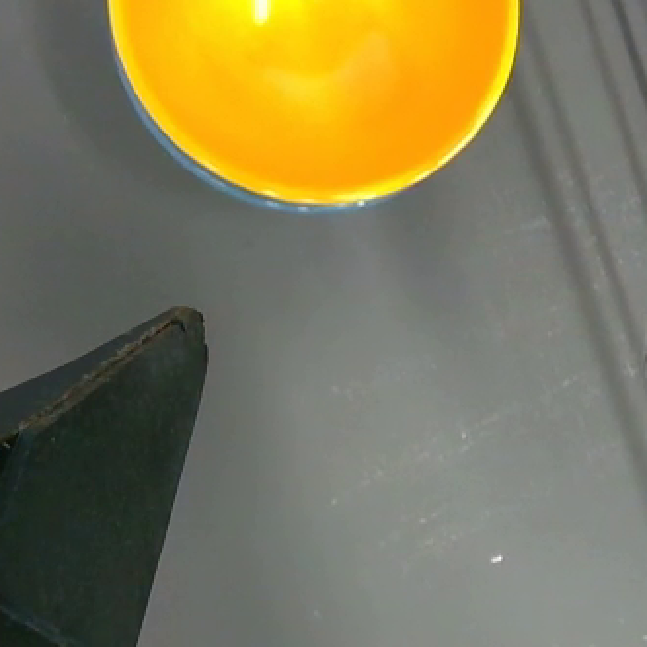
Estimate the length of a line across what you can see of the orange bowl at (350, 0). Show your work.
Real size ≈ 11.0 cm
Edges: (108, 0), (517, 0)
Size in the image = 517 - 108 = 409 px
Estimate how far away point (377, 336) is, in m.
0.272
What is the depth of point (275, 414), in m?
0.266
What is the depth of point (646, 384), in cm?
29.1
